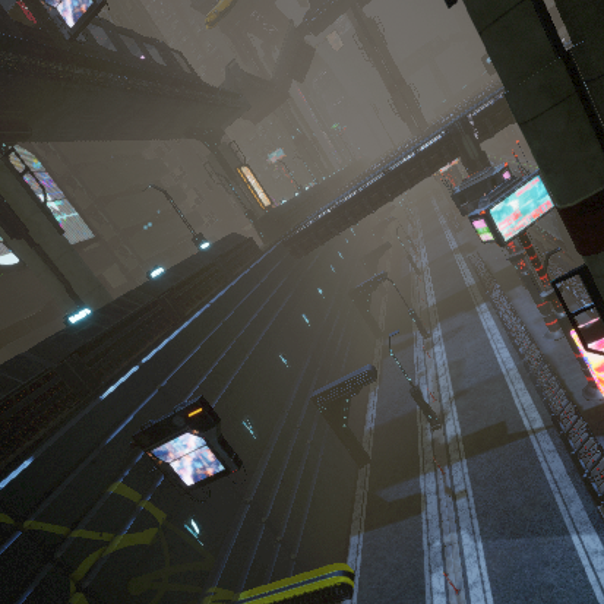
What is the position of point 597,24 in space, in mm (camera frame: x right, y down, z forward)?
(4917, -4578, 8466)

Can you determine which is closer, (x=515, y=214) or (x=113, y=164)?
(x=515, y=214)

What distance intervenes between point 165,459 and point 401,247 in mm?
61868

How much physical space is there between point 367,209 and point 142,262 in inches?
721

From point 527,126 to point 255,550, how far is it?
13726 mm

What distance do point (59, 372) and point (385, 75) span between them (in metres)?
62.9

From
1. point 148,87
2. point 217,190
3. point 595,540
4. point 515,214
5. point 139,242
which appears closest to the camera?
point 595,540

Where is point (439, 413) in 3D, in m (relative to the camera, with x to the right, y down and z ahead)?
(7.39, 6.07, 24.92)

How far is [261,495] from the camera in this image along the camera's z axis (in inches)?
637

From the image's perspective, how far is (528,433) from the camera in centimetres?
1963

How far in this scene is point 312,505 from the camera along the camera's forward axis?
61.2 ft

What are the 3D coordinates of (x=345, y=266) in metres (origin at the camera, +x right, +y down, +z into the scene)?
(4.19, -3.20, 46.08)

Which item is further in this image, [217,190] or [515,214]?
[217,190]

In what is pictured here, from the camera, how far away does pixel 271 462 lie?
17752 mm

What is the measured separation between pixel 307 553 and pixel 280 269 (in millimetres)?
17041

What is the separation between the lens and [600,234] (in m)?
9.32

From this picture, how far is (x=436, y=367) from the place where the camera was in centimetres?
2995

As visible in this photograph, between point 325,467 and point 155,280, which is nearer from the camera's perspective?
point 155,280

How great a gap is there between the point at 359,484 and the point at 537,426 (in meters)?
8.90

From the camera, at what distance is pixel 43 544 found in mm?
9279

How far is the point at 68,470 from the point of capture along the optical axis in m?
10.6

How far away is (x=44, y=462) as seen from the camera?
10164mm

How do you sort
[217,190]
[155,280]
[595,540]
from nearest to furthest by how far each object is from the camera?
[595,540]
[155,280]
[217,190]
